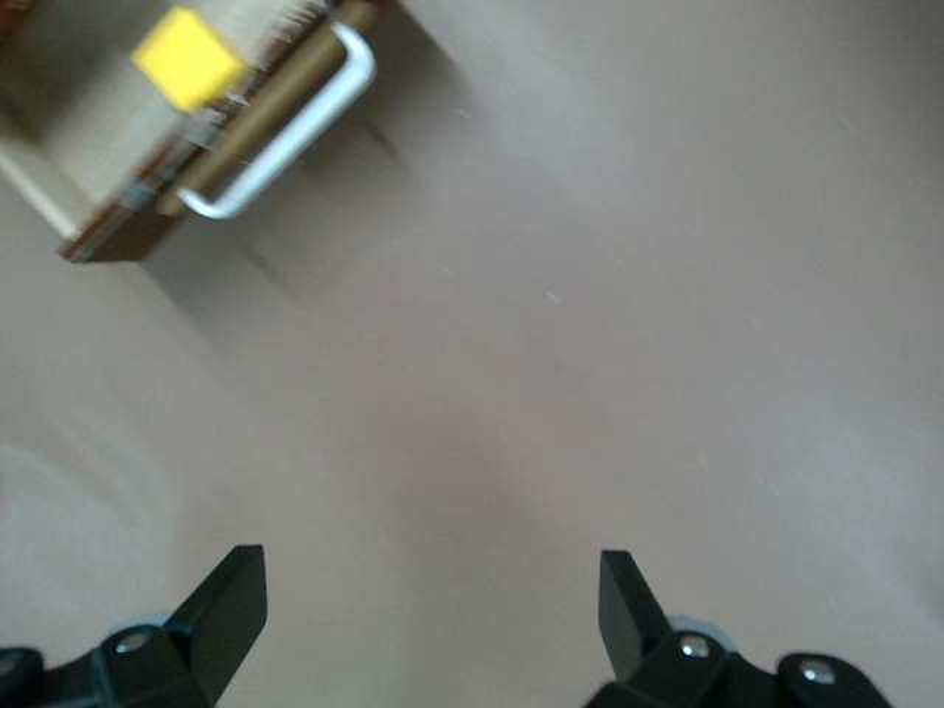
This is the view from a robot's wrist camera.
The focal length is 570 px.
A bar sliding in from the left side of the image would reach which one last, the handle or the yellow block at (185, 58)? the handle
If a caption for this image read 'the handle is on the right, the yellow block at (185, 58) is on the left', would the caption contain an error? no
